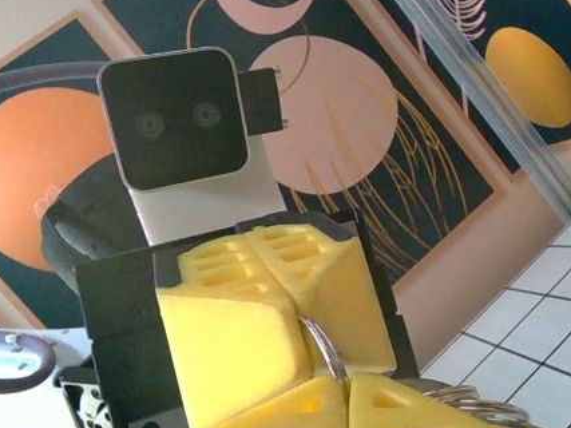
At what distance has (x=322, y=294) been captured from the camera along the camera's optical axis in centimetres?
10.9

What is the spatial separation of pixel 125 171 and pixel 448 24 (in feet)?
2.592

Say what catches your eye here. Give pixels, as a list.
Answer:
- keyring (325, 352)

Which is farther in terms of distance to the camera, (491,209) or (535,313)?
(491,209)

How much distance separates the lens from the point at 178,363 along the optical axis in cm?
11.7

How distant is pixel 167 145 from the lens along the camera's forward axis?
177 millimetres

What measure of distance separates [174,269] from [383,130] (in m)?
0.747

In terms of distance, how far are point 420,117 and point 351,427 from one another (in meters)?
0.832

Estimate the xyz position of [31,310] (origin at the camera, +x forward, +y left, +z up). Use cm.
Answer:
(76.6, 35.0, -13.4)

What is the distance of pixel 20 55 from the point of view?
77.1cm

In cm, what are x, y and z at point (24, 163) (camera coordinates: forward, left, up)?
(76.9, 36.1, 7.0)

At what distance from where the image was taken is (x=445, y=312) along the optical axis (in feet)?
2.734

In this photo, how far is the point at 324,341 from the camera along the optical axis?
0.327 feet

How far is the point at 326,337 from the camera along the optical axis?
0.331ft

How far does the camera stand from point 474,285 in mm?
846

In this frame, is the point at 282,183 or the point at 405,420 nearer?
the point at 405,420

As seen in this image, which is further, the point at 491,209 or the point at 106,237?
the point at 491,209
